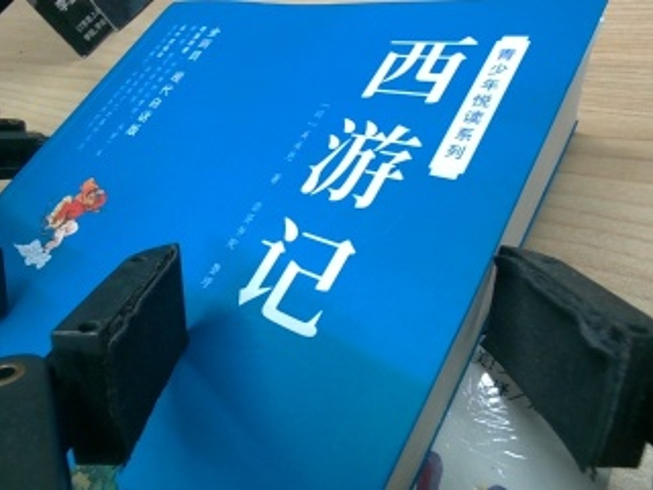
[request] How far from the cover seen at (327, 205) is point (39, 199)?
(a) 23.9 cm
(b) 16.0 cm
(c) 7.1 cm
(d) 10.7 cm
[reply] d
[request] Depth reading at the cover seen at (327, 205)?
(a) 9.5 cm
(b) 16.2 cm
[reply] a
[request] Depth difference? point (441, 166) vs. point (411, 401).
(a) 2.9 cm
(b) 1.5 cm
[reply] a
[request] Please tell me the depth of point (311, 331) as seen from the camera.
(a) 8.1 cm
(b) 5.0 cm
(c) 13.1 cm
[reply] a
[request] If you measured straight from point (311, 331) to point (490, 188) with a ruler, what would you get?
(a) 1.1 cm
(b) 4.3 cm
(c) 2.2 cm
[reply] b
